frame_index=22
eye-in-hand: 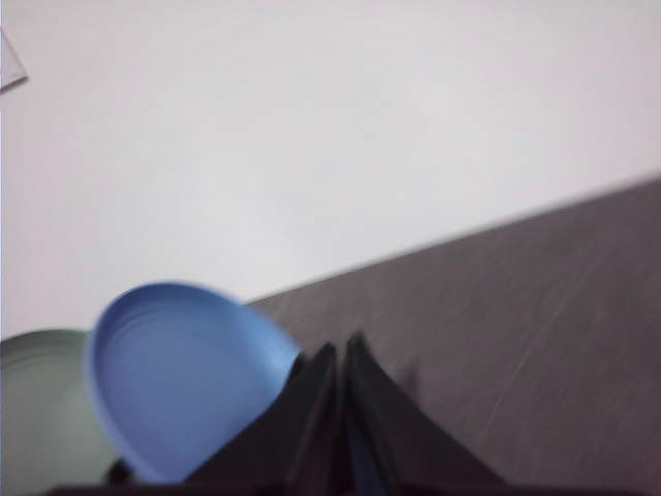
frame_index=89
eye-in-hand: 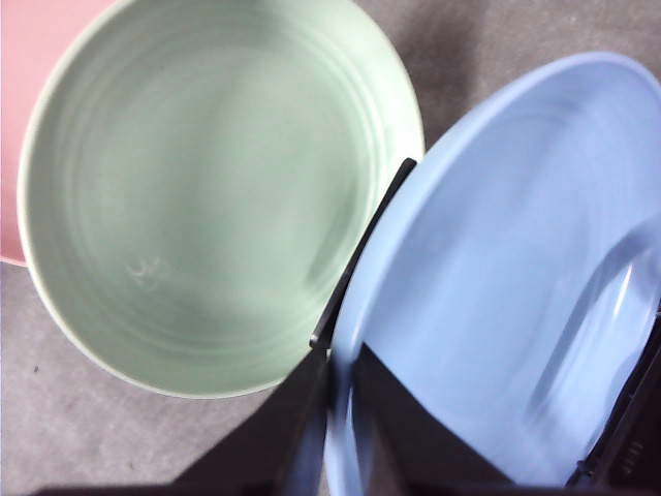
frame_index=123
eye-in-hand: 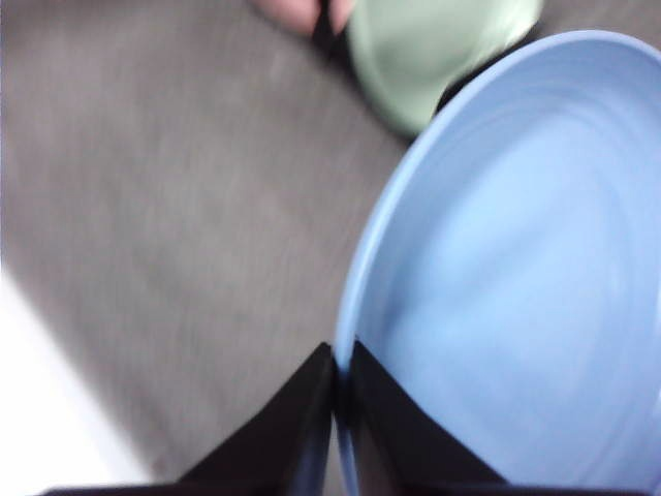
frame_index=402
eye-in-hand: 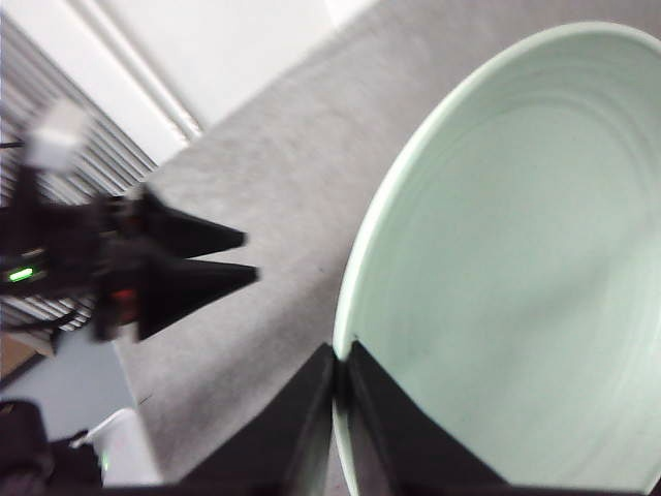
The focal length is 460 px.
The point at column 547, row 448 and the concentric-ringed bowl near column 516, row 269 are 2.9 inches apart.
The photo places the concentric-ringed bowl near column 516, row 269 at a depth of 6.9 inches.
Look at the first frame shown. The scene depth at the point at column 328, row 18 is 25.7 inches.
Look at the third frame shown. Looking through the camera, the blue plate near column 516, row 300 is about 7.1 inches away.
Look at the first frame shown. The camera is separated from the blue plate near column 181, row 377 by 13.7 inches.
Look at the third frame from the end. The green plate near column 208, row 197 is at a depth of 8.6 inches.
